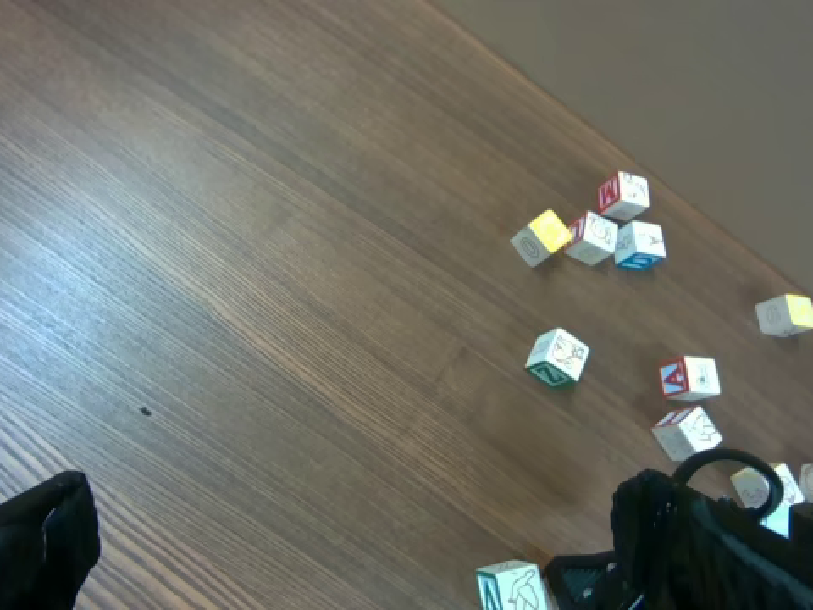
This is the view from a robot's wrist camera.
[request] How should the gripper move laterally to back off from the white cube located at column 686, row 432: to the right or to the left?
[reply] Left.
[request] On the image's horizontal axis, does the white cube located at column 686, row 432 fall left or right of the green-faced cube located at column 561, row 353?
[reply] Right.
